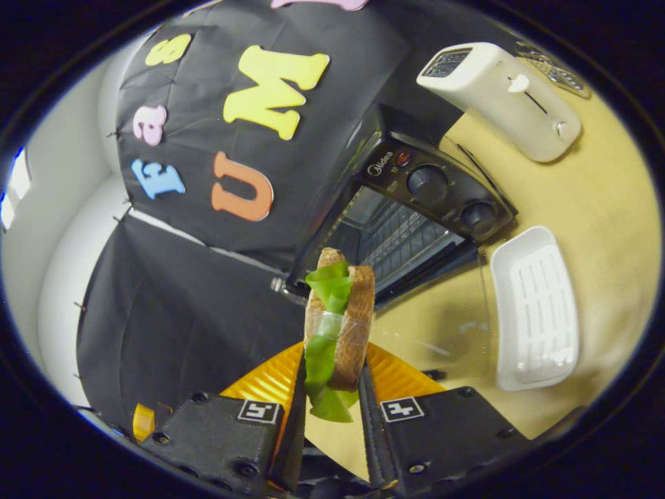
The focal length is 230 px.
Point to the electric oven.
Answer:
[411, 222]

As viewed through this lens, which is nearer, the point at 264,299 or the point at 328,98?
the point at 328,98

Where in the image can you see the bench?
[605,208]

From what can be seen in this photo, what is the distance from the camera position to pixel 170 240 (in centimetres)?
110.8

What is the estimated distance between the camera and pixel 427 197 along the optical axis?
187 millimetres

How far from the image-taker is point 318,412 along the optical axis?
92 millimetres

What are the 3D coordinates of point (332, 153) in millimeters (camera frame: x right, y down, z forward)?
(1, -335, 630)

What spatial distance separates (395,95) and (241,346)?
1.337m

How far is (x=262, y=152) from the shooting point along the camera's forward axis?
66.5 centimetres

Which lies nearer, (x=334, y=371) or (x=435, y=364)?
(x=334, y=371)

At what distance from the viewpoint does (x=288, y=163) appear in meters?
0.693

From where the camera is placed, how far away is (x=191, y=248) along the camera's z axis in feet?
3.800

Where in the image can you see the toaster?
(501, 97)

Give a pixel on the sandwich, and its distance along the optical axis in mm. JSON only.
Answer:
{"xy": [338, 322], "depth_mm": 110}

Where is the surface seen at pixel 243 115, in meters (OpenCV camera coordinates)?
(-0.271, -0.477, 0.535)

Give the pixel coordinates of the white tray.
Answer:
(535, 308)

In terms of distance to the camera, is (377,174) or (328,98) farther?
(328,98)

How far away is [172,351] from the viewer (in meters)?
0.842

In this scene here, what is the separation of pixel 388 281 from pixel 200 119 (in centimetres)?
81.6

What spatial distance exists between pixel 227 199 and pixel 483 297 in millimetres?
952

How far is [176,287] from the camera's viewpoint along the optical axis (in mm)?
1051

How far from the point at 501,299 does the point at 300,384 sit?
189 millimetres
